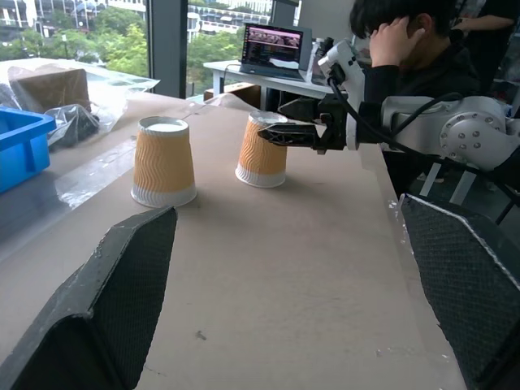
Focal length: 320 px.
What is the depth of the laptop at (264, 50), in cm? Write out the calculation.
Physical size ≈ 25.3 cm
Edge pixels: (242, 48), (300, 55)
Size in pixels = √((300 − 242)² + (55 − 48)²) = 58 px
Depth = focal length × physical size ÷ size in pixels = 320 × 25.3 ÷ 58 = 139.6 cm
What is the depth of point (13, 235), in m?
0.291
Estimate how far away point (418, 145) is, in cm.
33.2
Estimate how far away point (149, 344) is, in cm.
7.6
